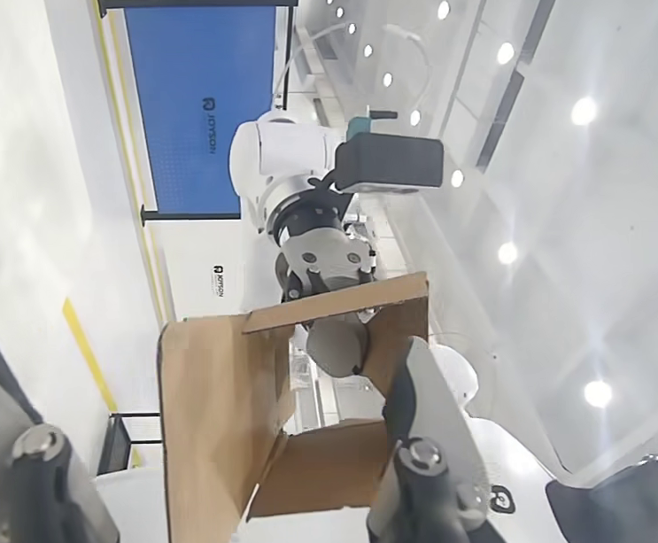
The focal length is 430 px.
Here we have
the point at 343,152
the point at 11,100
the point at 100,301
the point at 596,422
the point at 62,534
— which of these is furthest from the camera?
the point at 596,422

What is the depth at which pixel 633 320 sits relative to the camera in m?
4.278

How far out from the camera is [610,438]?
4272mm

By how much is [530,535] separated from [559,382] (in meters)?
5.031

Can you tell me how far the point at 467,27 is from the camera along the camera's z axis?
583.8 centimetres

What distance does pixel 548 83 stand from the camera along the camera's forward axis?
5.082 metres

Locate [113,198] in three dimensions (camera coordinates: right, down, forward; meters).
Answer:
(-1.462, -0.517, 2.799)

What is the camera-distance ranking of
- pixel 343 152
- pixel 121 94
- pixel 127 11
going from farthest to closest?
pixel 121 94 → pixel 127 11 → pixel 343 152

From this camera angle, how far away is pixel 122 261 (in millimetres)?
2858

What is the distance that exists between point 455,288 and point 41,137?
6096 mm

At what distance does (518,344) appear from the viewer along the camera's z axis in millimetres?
5349

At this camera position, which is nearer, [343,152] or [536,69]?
[343,152]

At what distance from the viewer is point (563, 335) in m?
4.850

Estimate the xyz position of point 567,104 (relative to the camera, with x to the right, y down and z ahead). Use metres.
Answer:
(2.360, -1.643, 4.906)

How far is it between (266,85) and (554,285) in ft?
12.306

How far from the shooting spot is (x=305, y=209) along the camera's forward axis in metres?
0.379

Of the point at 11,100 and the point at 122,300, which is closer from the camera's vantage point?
the point at 11,100

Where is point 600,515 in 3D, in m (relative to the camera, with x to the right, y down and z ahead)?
(0.330, 0.290, 0.516)

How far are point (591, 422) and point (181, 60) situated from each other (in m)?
4.863

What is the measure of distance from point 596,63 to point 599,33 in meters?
0.263

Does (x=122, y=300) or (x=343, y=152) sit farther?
(x=122, y=300)

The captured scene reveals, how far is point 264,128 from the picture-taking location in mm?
424

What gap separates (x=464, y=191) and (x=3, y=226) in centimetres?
626.4
